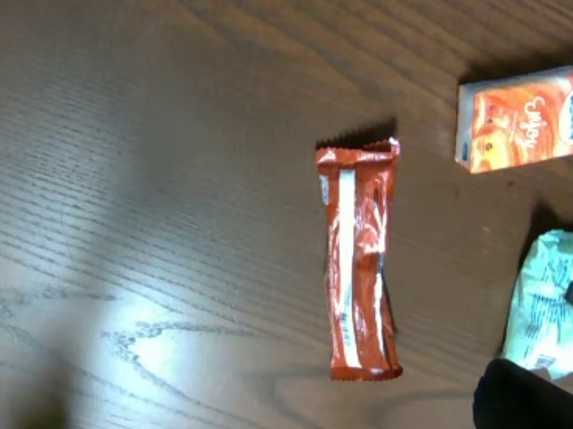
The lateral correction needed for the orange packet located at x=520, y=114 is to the right.
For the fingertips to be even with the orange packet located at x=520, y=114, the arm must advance 22.1 cm.
